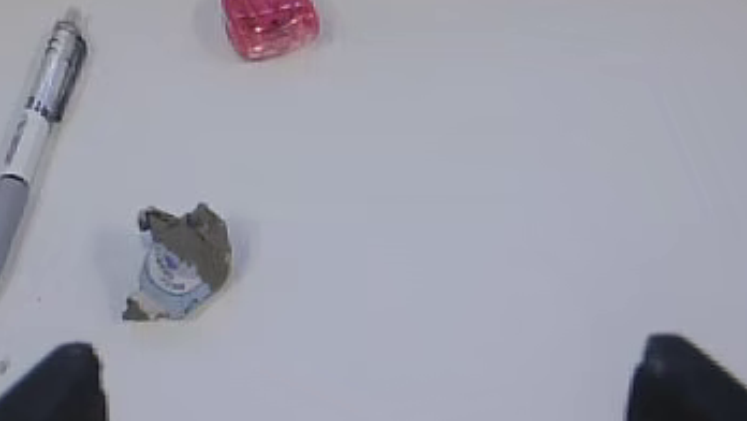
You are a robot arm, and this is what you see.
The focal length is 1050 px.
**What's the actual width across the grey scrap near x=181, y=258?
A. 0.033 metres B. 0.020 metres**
A

